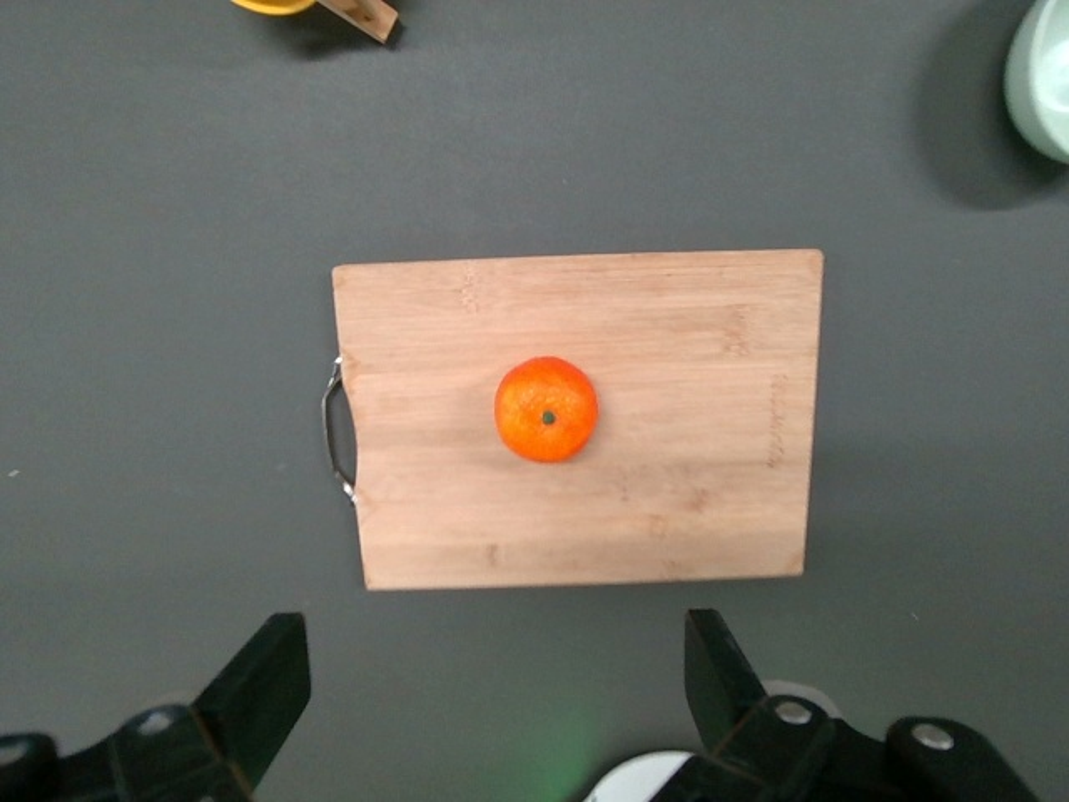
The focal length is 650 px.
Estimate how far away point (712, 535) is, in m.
0.477
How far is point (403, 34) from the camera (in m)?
0.411
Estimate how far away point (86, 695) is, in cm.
51.4
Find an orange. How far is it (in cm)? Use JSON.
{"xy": [547, 400], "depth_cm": 40.0}
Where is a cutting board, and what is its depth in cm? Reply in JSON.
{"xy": [695, 343], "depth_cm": 44.4}
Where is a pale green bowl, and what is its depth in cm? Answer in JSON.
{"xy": [1038, 67], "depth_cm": 40.6}
